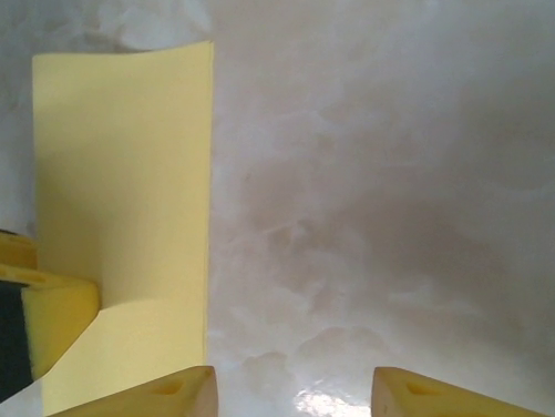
Operator: Please verify whether the lens is less than 100 millimetres from the paper at x=121, y=197.
[A] No
[B] Yes
Robot: A
Operator: is the camera less than 200 millimetres away from point x=414, y=119
[A] No
[B] Yes
Robot: B
Operator: Of the two, point x=343, y=176 and point x=30, y=3, which is closest to the camera?
[A] point x=343, y=176
[B] point x=30, y=3
Robot: A
Operator: I want to know how far point x=130, y=100 is from the camera.
[A] 89 millimetres
[B] 21 millimetres
[C] 43 millimetres
[D] 183 millimetres
Robot: D
Operator: For the log: distance between point x=343, y=176 and point x=414, y=119? Measure in millimetres.
Robot: 25 millimetres
Operator: Pick the farther one: point x=43, y=213 or point x=259, y=232.
[A] point x=43, y=213
[B] point x=259, y=232
Robot: A
